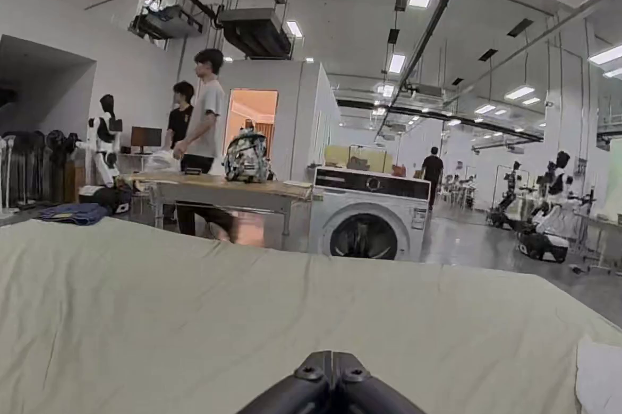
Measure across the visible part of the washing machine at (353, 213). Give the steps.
True size ~ 58.4 cm
Edges: (311, 209), (426, 221)
Size in pixels = sqrt((426 - 311)**2 + (221 - 209)**2) = 116 px
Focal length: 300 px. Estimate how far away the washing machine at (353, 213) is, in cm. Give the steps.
Distance from the camera = focal length * true size / size in pixels = 300 * 58.4 / 116 = 151.0 cm
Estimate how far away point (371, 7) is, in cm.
653.7
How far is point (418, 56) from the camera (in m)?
6.164
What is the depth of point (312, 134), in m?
6.581
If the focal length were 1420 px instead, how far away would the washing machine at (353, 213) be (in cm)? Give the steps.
Distance from the camera = focal length * true size / size in pixels = 1420 * 58.4 / 116 = 714.9 cm
